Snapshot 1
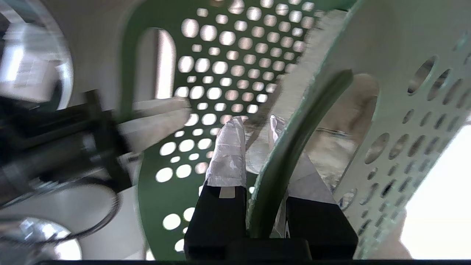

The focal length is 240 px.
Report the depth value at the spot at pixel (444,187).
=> Approximately 40.4 cm
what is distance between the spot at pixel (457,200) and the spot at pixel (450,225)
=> Approximately 4.6 cm
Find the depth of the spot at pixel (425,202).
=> Approximately 42.4 cm
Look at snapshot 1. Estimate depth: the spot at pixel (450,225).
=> Approximately 40.4 cm
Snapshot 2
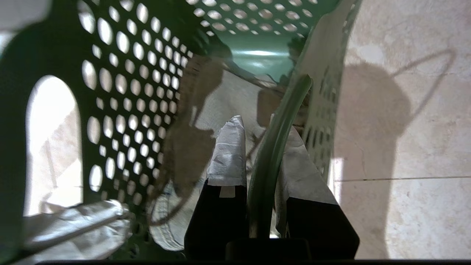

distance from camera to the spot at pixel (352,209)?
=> Approximately 46.7 cm
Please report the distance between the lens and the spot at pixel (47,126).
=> Approximately 57.2 cm
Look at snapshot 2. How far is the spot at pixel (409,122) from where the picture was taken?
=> Approximately 44.3 cm
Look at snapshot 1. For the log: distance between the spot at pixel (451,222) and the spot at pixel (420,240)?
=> Approximately 6.4 cm
